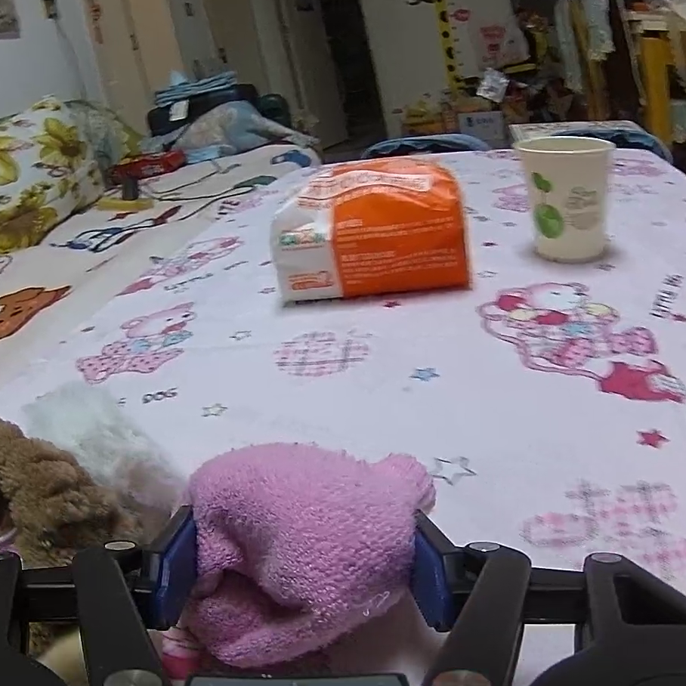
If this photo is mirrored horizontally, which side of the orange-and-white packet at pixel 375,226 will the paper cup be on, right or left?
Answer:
Left
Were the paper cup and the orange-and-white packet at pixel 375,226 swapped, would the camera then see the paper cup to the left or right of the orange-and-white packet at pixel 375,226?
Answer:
Left
